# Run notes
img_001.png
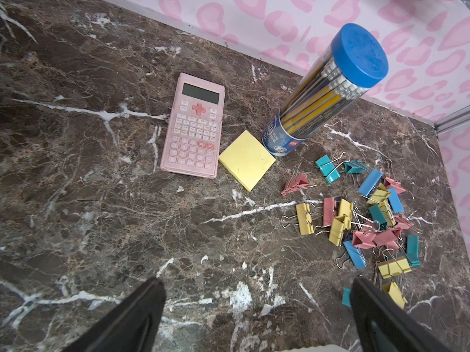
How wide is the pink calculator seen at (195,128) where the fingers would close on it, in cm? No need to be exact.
Approx. 8 cm
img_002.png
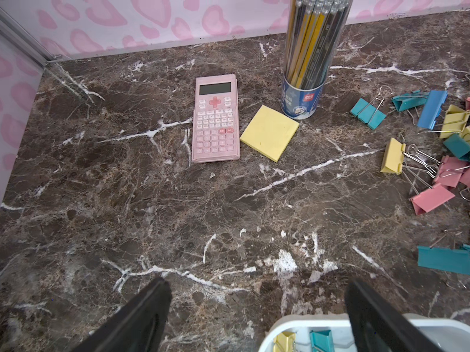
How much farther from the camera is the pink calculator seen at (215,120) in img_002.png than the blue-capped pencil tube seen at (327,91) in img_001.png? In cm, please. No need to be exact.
11 cm
